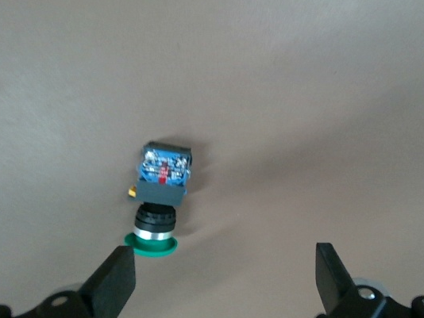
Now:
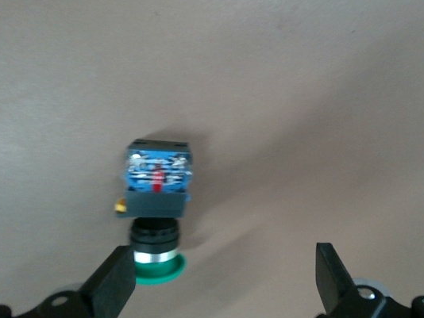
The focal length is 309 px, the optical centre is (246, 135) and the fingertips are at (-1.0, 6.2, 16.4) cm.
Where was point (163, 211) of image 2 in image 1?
[165, 199]
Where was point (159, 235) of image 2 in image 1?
[159, 219]
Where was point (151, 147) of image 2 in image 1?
[161, 148]
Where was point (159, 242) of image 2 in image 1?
[159, 224]
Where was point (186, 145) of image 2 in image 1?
[189, 149]
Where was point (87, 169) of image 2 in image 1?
[109, 160]
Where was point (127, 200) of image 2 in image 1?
[138, 187]
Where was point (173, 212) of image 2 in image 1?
[172, 202]
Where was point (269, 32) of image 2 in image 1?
[266, 67]
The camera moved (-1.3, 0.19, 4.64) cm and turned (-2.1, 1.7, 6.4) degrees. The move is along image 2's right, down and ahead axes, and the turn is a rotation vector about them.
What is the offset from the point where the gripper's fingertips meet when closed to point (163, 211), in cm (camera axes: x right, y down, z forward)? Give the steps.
Same point in image 1: (165, 199)
Lens distortion: small
Without the rotation = (165, 199) rotated by (2.1, -1.7, -6.4) degrees = (163, 197)
Shift in y = 197 - 211 = -14 px
Pixels from centre = 197 - 135 = 62 px
Depth = (focal length × move down - pixels from centre × move ahead) / shift = (309 × 0.19 - 62 × 4.64) / (-14) = (58.71 - 287.68) / (-14) = -228.97 / (-14) = 16.4 cm
Right of the camera = (x - centre x) × depth / focal length = (163 - 246) × 16.4 / 309 = -4.4 cm
Down from the camera = (y - centre y) × depth / focal length = (211 - 135) × 16.4 / 309 = 4.0 cm
From the fingertips = (right, down, depth) - fingertips = (-4.4, 4.0, 16.4) - (-1.0, 6.2, 16.4) = (-3.4, -2.2, 0.0) cm
Between the fingers? no
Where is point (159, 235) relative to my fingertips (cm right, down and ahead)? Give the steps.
Same point in image 1: (159, 219)
Lens distortion: small
Without the rotation = (159, 219) rotated by (2.1, -1.7, -6.4) degrees = (159, 217)
Shift in y = 217 - 235 = -18 px
Pixels from centre = 217 - 135 = 82 px
Depth = (focal length × move down - pixels from centre × move ahead) / shift = (309 × 0.19 - 82 × 4.64) / (-18) = (58.71 - 380.48) / (-18) = -321.77 / (-18) = 17.9 cm
Right of the camera = (x - centre x) × depth / focal length = (159 - 246) × 17.9 / 309 = -5.0 cm
Down from the camera = (y - centre y) × depth / focal length = (235 - 135) × 17.9 / 309 = 5.8 cm
From the fingertips = (right, down, depth) - fingertips = (-5.0, 5.8, 17.9) - (-1.0, 6.2, 16.4) = (-4.0, -0.4, 1.5) cm
Between the fingers? maybe
